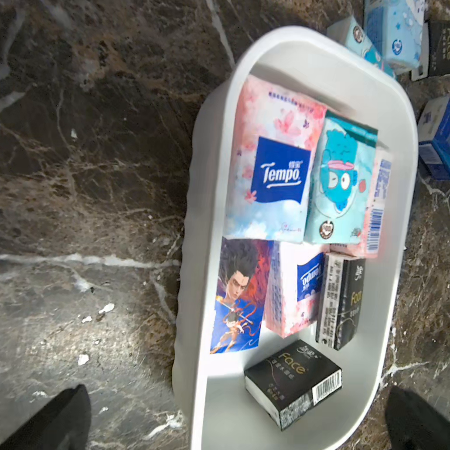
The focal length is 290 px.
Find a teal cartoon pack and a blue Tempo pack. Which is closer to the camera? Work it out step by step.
Teal cartoon pack: pixel (343, 166), depth: about 17.3 cm
Blue Tempo pack: pixel (445, 139), depth: about 30.3 cm
Compare the depths: 17.3 < 30.3
Answer: teal cartoon pack
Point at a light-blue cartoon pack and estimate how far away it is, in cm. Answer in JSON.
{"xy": [396, 2], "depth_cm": 23.3}
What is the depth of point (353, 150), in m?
0.17
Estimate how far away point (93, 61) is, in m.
0.15
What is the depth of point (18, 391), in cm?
15.7
